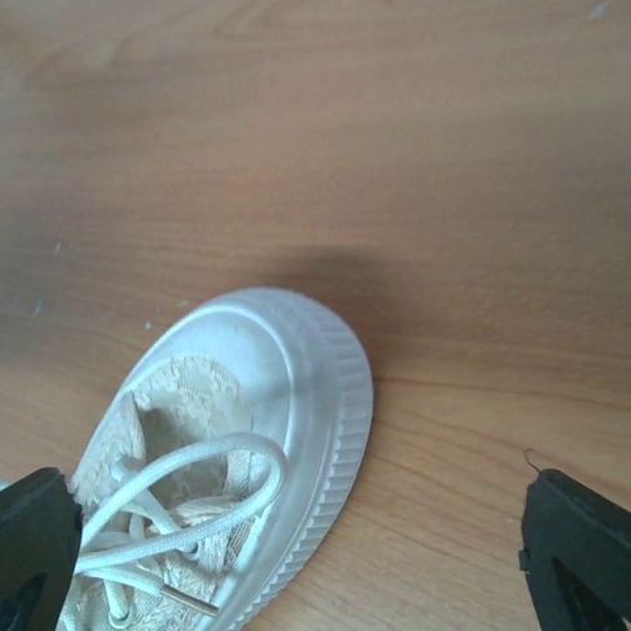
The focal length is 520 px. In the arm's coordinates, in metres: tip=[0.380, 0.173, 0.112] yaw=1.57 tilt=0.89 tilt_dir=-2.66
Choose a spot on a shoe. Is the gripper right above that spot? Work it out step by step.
Shoe: pixel (213, 480)
Where the gripper would land: (440, 491)
Error right in the picture ≈ -0.066 m
Error up in the picture ≈ 0.003 m
Picture right, in the arm's axes = (cos(yaw), sin(yaw)) = (cos(1.57), sin(1.57)) = (0.001, 1.000)
Picture up, in the arm's axes = (-sin(yaw), cos(yaw)) = (-1.000, 0.001)
Move = error right × picture right + error up × picture up = -0.066 × (0.001, 1.000) + 0.003 × (-1.000, 0.001) = (-0.003, -0.066) m
Goal = tip + move = (0.380, 0.173) + (-0.003, -0.066) = (0.377, 0.107) m
Distance to move = √((-0.003)² + (-0.066)²) = 0.066 m
Lined up (within 0.02 m)? 0.066 ≥ 0.02, so no
